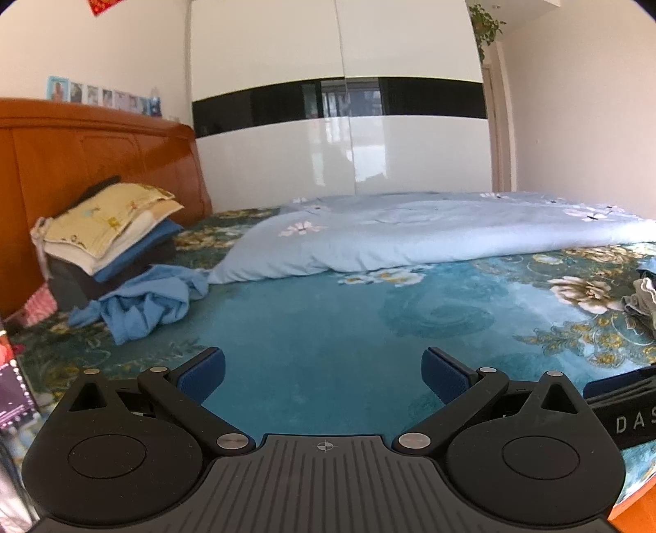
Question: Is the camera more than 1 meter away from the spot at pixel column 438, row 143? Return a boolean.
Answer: True

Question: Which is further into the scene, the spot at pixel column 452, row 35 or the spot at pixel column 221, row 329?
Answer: spot at pixel column 452, row 35

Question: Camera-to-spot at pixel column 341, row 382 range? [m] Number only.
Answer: 0.30

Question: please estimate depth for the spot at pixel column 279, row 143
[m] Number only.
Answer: 1.86

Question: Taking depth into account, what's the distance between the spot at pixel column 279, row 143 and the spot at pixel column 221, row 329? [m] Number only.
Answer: 1.73

